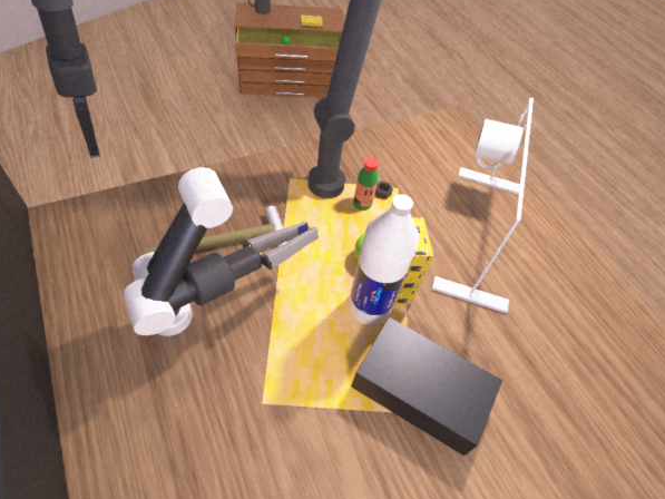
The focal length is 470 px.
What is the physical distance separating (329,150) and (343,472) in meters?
0.634

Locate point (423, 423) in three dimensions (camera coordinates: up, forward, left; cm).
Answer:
(-29.4, 78.7, -15.4)

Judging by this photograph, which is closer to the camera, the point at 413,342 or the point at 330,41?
the point at 413,342

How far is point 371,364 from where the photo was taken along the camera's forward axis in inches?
31.54

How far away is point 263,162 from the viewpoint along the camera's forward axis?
3.843 feet

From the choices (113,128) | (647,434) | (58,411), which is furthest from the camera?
(113,128)

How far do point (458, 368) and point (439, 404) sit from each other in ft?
0.257

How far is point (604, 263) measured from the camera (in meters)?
1.080

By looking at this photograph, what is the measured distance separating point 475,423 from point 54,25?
2.863 ft

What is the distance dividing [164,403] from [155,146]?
1935 millimetres

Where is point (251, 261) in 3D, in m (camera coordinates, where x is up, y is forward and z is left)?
(-0.020, 0.799, 0.139)

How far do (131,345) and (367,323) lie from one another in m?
0.441

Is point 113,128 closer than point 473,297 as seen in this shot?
No

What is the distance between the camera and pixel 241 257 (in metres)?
0.796

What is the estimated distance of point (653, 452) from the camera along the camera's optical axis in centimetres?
82.7

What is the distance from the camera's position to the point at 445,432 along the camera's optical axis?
76.7 centimetres

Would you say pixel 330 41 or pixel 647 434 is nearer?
pixel 647 434

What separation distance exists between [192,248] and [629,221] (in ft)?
8.156

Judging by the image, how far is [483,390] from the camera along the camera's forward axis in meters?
0.793

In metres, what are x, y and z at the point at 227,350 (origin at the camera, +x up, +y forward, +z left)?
(-0.187, 0.865, 0.194)

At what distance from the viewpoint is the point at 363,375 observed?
78.8 cm

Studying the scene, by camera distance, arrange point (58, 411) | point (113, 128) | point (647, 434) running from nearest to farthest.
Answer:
1. point (58, 411)
2. point (647, 434)
3. point (113, 128)

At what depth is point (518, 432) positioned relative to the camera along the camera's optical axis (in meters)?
0.825
